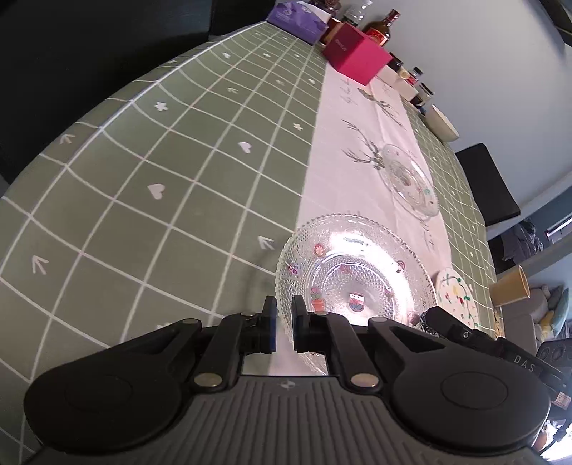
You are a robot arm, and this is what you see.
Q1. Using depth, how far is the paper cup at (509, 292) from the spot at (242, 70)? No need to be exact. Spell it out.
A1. Sixty-four centimetres

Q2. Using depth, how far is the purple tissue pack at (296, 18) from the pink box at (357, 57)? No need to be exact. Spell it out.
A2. Twenty centimetres

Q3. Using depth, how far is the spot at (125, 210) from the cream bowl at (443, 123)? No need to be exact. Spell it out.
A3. Eighty-eight centimetres

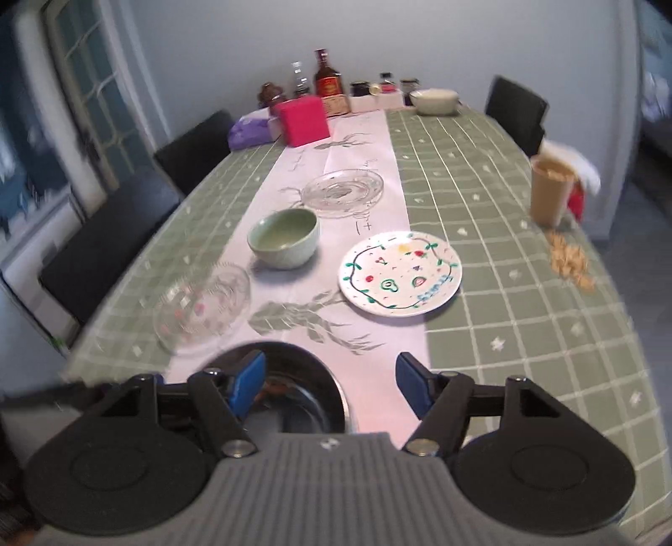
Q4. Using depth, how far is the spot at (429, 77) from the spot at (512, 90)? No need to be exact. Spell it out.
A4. Thirty-seven centimetres

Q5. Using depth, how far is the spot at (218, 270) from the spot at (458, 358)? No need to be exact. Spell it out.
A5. Thirty-five centimetres

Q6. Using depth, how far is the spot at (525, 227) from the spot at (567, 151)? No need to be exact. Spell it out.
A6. Seventy-nine centimetres

